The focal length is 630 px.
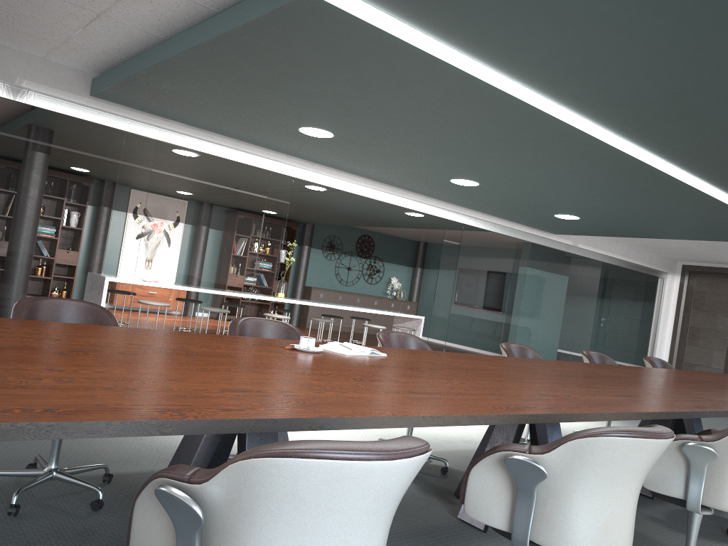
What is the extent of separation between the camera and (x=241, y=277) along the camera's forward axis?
5.41m

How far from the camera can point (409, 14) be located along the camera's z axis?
2.33 meters

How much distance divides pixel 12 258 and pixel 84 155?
876mm

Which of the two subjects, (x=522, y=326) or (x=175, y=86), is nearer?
(x=175, y=86)

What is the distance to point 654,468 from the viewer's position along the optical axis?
8.02ft

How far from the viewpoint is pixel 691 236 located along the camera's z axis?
21.2 feet

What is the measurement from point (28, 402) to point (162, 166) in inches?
157

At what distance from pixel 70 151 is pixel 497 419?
12.6 feet

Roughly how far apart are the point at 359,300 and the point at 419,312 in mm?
1979

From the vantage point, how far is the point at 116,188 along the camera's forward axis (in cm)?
470

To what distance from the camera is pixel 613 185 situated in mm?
4680

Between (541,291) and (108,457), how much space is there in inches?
245

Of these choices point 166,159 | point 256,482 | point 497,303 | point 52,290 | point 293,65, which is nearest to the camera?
point 256,482

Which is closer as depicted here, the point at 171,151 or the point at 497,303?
the point at 171,151

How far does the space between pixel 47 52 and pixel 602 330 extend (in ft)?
25.7

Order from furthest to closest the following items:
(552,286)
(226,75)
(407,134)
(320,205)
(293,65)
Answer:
(320,205) → (552,286) → (407,134) → (226,75) → (293,65)

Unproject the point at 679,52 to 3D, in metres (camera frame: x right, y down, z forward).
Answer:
(1.15, -0.80, 2.29)

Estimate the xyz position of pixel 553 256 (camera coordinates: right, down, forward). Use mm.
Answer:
(2479, -219, 8250)

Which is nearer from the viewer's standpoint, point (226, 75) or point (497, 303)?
point (226, 75)

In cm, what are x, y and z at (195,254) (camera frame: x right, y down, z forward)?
(-137, -15, 513)

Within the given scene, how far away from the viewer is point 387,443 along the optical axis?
1.06 m

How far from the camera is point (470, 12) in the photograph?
7.34 feet

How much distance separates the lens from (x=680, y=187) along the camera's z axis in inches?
173
